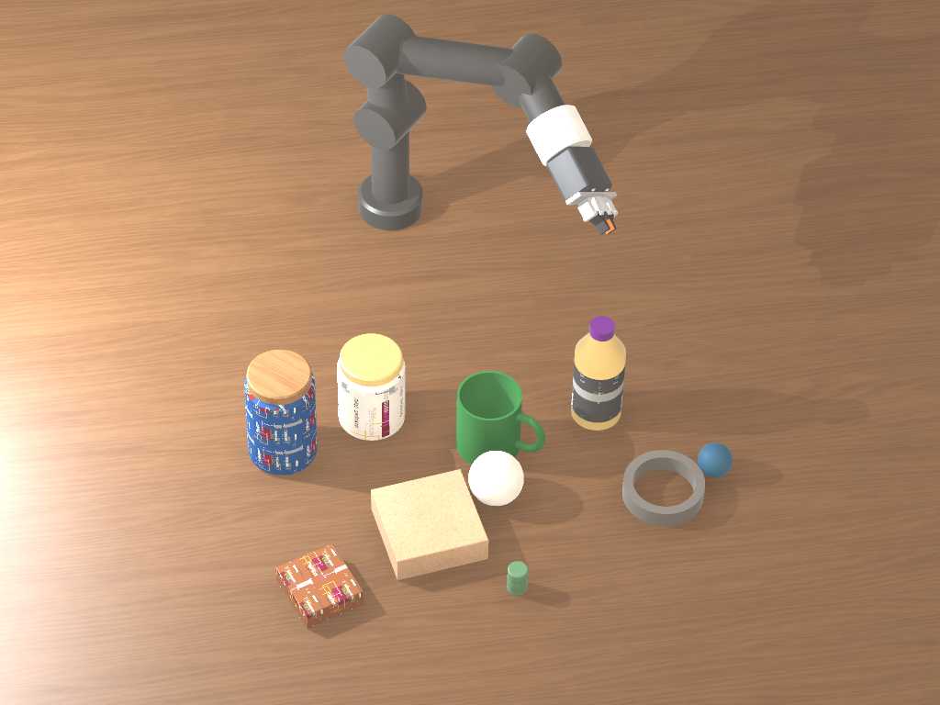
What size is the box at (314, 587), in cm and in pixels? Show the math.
Actual size ~ 8.0 cm
Edges: (288, 599), (351, 572)
Size in the image = sqrt((351 - 288)**2 + (599 - 572)**2) = 69 px
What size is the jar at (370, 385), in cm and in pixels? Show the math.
Actual size ~ 13.4 cm
Edges: (370, 333), (370, 440)
Size in the image = 440 - 333 = 107 px
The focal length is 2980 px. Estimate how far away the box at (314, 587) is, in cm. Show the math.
Distance = focal length * actual size / size in the image = 2980 * 8.0 / 69 = 345.5 cm
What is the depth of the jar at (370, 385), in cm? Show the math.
Distance = focal length * actual size / size in the image = 2980 * 13.4 / 107 = 373.2 cm
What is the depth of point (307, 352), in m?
3.759
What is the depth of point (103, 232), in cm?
388.9
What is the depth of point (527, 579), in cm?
350.4
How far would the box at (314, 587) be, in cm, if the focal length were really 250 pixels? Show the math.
Distance = focal length * actual size / size in the image = 250 * 8.0 / 69 = 29.0 cm
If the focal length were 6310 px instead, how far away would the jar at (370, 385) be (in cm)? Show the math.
Distance = focal length * actual size / size in the image = 6310 * 13.4 / 107 = 790.2 cm
